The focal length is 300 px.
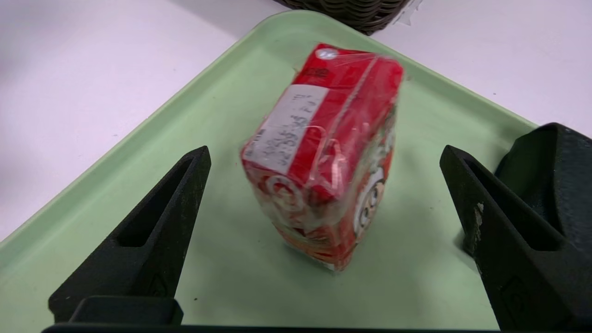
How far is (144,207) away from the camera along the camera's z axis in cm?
8.4

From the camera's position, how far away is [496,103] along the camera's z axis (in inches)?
6.97

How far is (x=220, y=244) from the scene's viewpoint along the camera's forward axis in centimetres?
15.5

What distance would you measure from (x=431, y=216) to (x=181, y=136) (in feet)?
0.496

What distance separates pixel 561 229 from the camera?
120 millimetres

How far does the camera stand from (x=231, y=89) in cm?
19.7

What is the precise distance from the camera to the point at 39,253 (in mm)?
155

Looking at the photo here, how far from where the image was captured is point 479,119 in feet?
0.592

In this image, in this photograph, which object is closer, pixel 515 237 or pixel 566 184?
pixel 515 237

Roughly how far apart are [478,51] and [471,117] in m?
0.062

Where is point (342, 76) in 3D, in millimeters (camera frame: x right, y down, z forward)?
(12, -26, 84)

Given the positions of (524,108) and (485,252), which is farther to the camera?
(524,108)

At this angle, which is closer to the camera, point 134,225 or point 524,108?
point 134,225

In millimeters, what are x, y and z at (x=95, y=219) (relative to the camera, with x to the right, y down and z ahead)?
(-111, 28, 162)

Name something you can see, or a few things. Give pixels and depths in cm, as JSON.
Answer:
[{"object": "black pouch", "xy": [554, 157], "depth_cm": 12.8}, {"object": "small red carton", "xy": [323, 153], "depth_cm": 7.3}]

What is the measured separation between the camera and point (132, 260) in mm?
68

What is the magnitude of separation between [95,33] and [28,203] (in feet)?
0.447

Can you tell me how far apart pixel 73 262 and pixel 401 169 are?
18.1 cm
